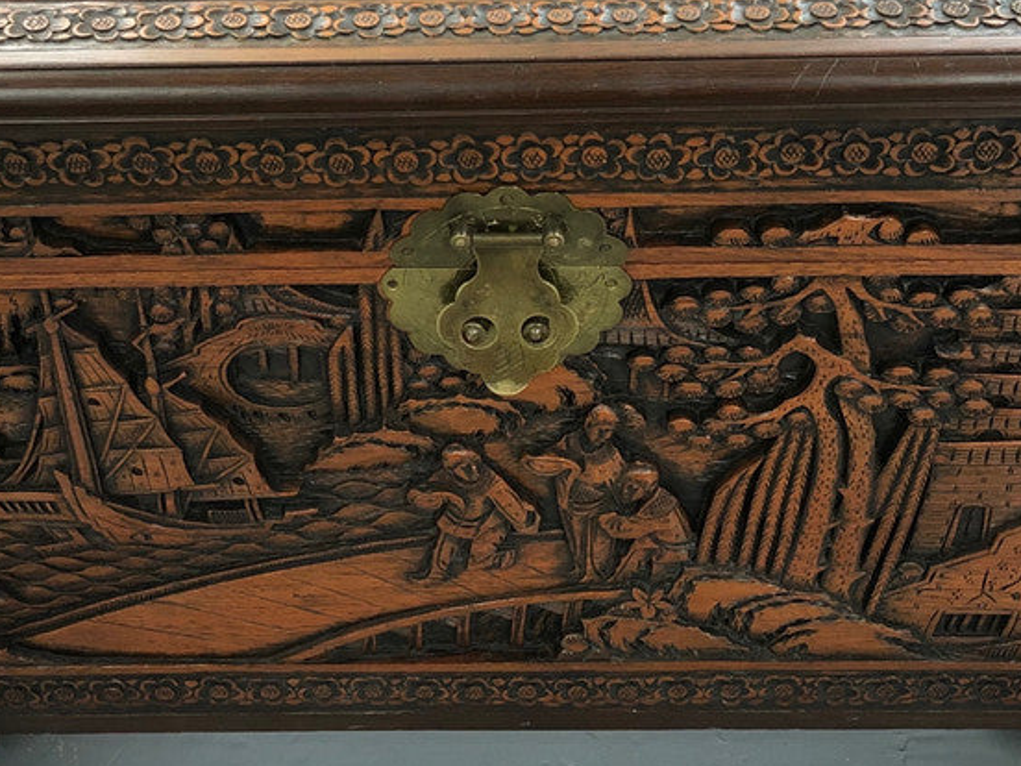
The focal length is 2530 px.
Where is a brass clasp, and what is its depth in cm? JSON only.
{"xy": [505, 284], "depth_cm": 113.3}
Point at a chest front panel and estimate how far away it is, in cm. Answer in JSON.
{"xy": [541, 530], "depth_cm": 124.8}
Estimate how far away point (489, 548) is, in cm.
124.8
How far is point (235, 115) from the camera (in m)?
1.101
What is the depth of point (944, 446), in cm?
120.2
